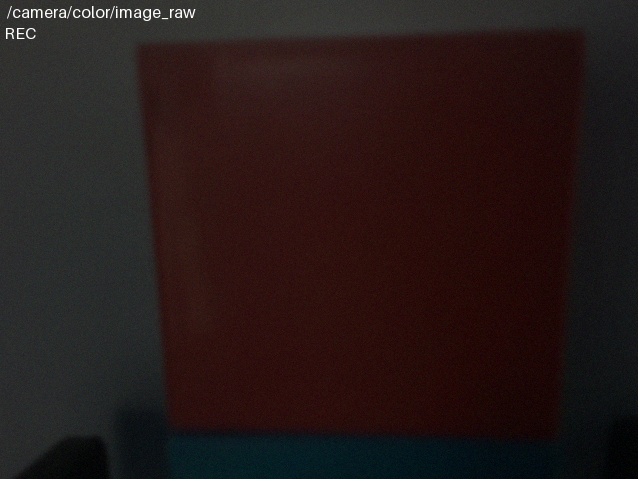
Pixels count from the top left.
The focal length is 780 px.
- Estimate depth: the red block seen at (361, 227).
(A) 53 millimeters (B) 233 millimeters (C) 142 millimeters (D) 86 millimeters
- (D)
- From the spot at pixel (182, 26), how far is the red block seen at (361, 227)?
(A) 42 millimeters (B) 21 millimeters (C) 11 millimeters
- (A)
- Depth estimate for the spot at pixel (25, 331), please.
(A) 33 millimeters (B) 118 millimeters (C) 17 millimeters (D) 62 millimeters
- (B)
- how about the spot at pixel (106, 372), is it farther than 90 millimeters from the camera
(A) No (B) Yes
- (B)
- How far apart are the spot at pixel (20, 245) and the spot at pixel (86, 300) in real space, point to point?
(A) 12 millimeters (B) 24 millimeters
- (A)
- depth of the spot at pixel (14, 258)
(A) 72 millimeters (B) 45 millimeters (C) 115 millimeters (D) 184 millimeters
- (C)
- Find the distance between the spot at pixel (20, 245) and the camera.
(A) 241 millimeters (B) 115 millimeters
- (B)
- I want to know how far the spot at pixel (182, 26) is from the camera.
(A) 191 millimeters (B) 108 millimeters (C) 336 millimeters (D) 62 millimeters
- (B)
